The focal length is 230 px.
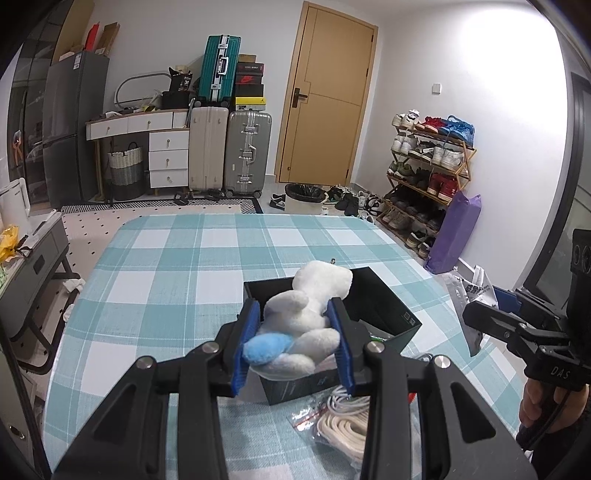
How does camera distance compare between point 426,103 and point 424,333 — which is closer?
point 424,333

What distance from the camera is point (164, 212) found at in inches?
57.68

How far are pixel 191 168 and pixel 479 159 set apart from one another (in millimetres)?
2172

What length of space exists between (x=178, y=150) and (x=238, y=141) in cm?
49.6

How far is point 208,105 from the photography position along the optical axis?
1.437 metres

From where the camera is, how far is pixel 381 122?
206.7cm

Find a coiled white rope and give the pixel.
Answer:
[343,424]

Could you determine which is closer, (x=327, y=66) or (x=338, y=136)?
(x=327, y=66)

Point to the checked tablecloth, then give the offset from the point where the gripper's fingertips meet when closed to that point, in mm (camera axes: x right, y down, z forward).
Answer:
(184, 266), offset (-187, 1, 225)

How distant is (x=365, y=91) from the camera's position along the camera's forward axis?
2.059m

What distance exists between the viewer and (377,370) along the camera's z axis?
67 mm

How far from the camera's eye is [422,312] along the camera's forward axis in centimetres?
34.3

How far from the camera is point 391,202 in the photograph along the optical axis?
1718 millimetres

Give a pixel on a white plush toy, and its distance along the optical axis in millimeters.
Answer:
(310, 314), 103 millimeters

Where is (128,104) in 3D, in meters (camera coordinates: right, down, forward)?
(-1.545, -1.320, 1.375)

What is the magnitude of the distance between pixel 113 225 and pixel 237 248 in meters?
1.393

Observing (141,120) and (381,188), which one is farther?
(381,188)

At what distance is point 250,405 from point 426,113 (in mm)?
2179

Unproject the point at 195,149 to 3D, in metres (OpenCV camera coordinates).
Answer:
(-0.780, -0.760, 1.561)

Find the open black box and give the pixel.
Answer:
(384, 314)

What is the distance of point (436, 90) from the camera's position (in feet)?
4.227
